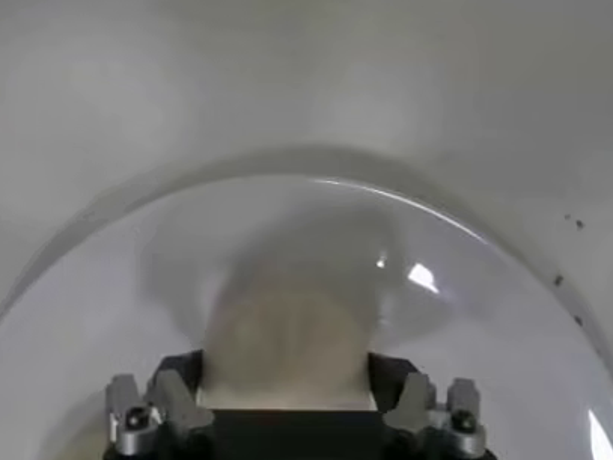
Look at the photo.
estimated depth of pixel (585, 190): 0.268 m
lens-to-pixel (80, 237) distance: 0.238 m
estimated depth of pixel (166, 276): 0.228 m
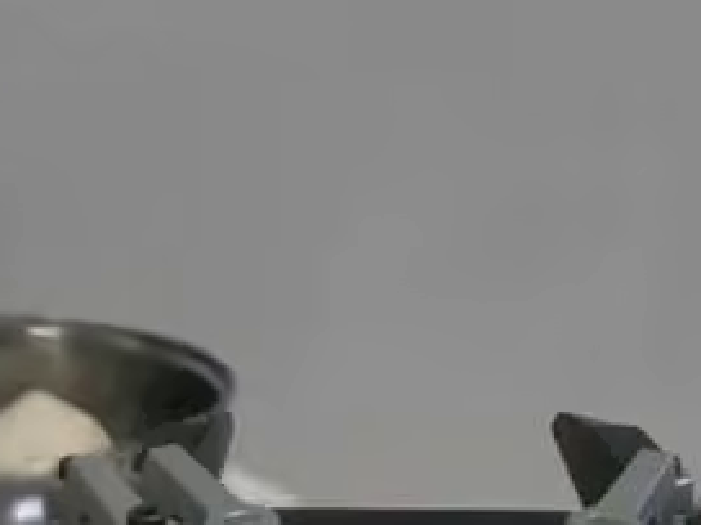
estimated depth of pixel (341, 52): 0.624 m
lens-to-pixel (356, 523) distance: 0.163 m
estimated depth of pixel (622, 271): 0.546 m
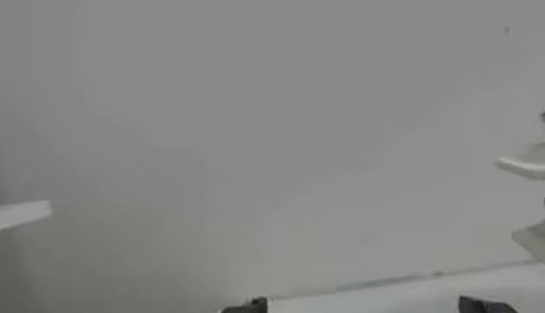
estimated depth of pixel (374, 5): 0.639 m
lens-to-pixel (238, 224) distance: 0.704 m
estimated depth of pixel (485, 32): 0.616 m
